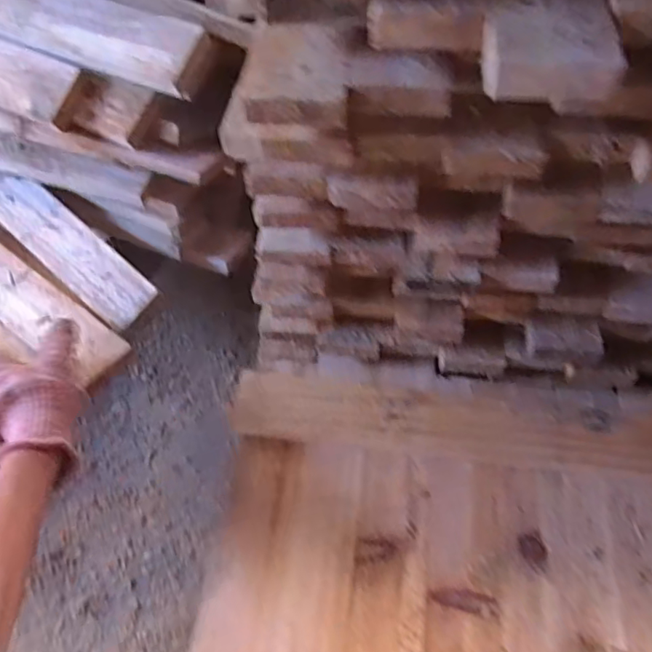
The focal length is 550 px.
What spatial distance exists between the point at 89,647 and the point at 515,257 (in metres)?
0.604

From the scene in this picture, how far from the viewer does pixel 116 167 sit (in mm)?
609

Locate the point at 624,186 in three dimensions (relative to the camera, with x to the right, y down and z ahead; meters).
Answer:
(0.205, -0.092, 0.383)

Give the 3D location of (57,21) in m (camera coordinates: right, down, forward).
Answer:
(-0.263, -0.295, 0.594)

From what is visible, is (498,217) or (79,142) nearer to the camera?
(498,217)

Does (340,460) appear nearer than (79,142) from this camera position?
Yes

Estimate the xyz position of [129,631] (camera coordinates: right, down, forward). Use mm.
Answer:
(-221, 348, 594)

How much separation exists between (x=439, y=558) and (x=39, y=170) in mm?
580

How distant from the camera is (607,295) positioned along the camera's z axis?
0.469 m

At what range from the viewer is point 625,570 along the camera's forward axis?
0.433 m

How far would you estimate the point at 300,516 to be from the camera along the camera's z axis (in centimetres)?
47.2

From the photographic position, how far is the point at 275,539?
462mm

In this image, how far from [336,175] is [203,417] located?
46.1 centimetres

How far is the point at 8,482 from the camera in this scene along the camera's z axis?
14.61 inches

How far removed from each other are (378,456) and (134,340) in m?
0.493

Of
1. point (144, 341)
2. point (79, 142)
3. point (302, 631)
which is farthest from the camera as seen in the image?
point (144, 341)

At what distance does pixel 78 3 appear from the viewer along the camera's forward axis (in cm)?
59.4

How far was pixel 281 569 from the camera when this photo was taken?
448mm

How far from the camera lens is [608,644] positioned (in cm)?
39.8

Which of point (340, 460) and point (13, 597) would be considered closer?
point (13, 597)

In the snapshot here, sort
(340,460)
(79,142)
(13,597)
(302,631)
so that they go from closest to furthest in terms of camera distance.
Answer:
(13,597), (302,631), (340,460), (79,142)

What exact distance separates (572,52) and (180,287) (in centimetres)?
69.9

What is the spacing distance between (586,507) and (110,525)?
1.813ft
